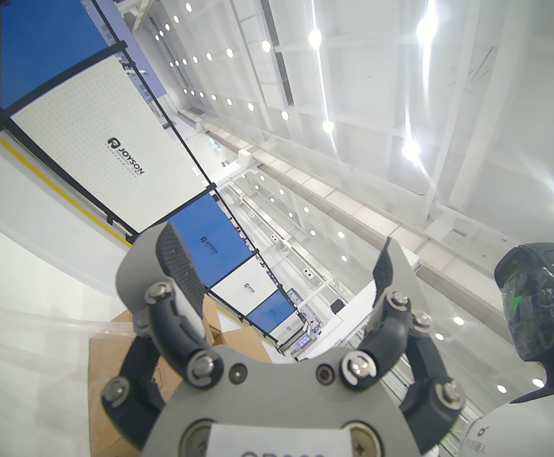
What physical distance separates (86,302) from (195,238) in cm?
245.5

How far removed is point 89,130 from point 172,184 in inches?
32.56

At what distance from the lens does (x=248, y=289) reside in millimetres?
4051

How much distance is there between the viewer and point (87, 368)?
1.200ft

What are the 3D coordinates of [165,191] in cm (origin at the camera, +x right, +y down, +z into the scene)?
(-131.8, -41.7, 228.8)

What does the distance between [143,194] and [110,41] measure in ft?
4.36

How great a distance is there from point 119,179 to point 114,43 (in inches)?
44.48

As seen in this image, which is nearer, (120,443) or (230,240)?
(120,443)

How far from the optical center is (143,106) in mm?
1802

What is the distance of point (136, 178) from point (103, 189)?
31.2cm

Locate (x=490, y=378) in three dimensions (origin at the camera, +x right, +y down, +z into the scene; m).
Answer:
(5.743, 4.173, 5.046)

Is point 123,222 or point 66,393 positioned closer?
point 66,393

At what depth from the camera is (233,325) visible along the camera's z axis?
3771 mm

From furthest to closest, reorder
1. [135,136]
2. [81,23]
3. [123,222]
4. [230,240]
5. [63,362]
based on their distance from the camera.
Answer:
[230,240]
[123,222]
[135,136]
[81,23]
[63,362]

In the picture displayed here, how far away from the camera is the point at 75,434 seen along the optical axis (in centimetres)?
27.3

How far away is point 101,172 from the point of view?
6.134 ft

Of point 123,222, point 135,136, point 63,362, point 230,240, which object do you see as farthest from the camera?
point 230,240

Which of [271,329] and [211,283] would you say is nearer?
[211,283]

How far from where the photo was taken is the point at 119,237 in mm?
2134

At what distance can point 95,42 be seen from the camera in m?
1.41

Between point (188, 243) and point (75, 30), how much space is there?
2.25 m

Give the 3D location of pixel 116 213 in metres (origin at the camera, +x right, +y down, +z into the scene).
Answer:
(-1.760, -0.162, 2.112)

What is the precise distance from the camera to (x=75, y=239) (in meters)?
1.52
